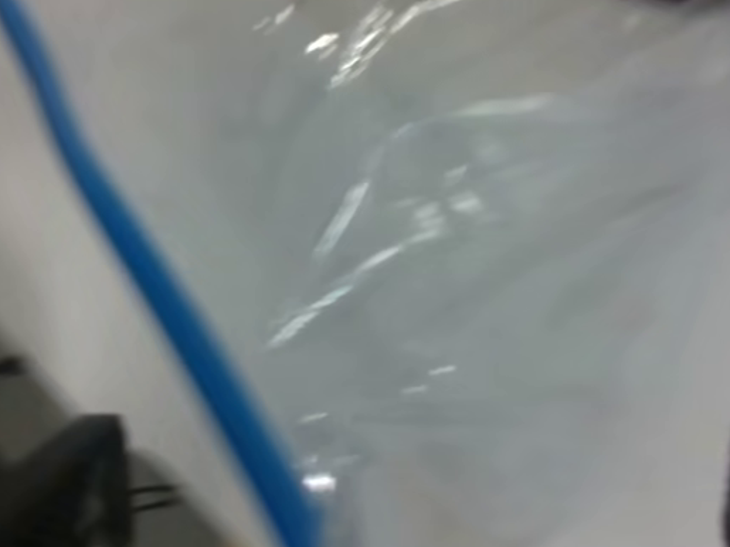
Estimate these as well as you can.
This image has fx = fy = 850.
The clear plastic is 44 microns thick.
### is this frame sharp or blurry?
It's blurry all over, with bright glints off the shiny surface.

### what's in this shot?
A blurry close-up of clear, shiny plastic with a blue strip along one edge, on a white surface, with something dark in the lower-left corner.

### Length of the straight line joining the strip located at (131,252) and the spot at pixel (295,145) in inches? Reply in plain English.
approx 5.5 inches

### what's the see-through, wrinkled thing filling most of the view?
clear plastic, looks like a bag

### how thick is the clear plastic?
44 microns

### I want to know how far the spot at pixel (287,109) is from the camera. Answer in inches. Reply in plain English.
Roughly 12.3 inches from the viewpoint.

